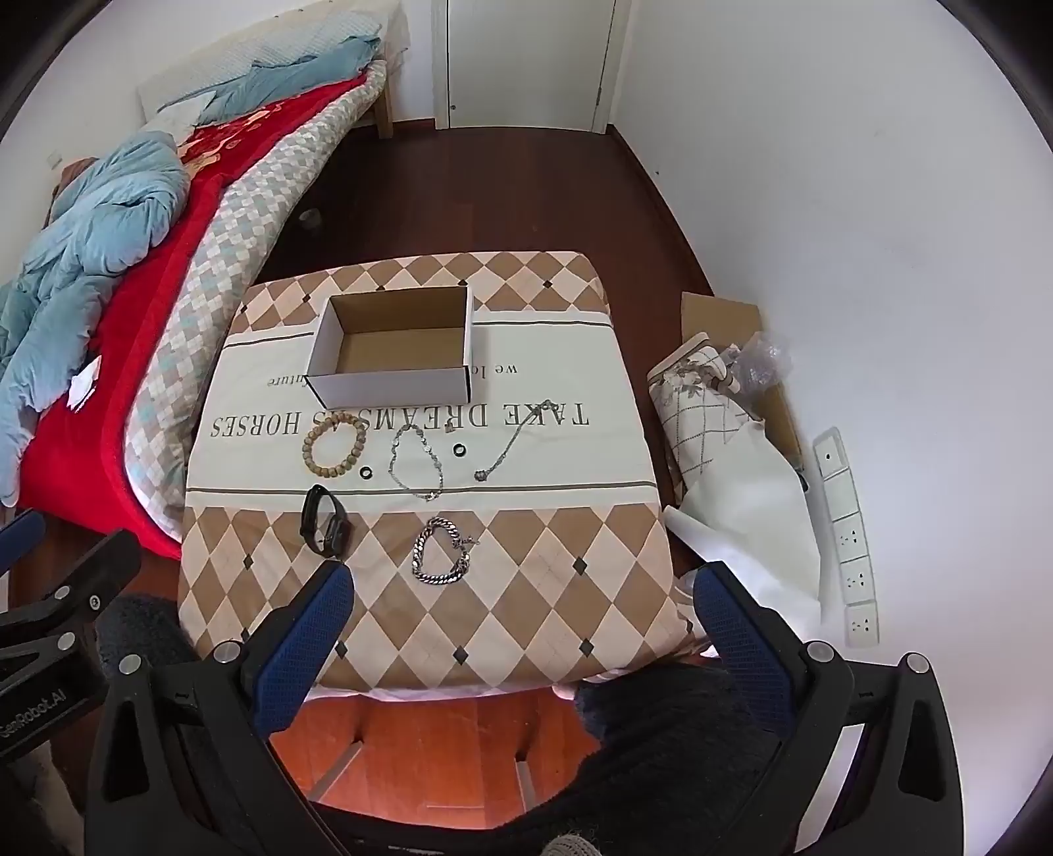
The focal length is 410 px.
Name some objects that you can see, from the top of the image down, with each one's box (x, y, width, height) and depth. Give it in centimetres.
1. white cardboard box: [306, 286, 167, 124], 48.9 cm
2. brown cardboard box: [681, 292, 121, 177], 84.0 cm
3. clear plastic bag: [721, 331, 71, 73], 79.9 cm
4. white power strip: [813, 428, 66, 219], 56.3 cm
5. silver necklace: [411, 516, 65, 69], 38.4 cm

